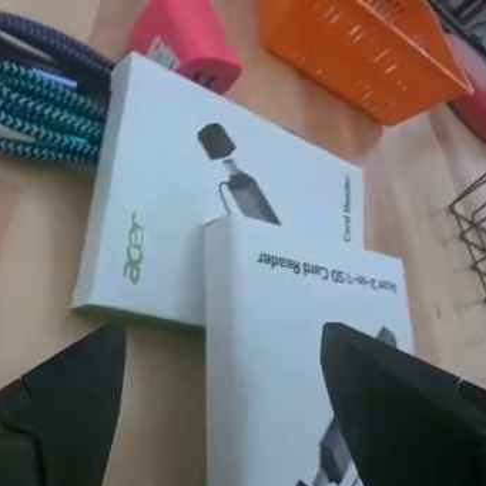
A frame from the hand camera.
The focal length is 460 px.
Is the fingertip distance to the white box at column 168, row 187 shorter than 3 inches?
Yes.
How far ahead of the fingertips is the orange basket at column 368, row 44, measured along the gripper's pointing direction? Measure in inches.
Around 8 inches.
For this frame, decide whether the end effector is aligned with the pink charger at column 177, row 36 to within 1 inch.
No.
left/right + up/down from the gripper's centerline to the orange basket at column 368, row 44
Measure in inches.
Right: 4 inches; up: 3 inches.
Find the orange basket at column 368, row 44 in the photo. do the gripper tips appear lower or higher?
Lower.
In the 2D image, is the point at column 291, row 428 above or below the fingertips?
Below.
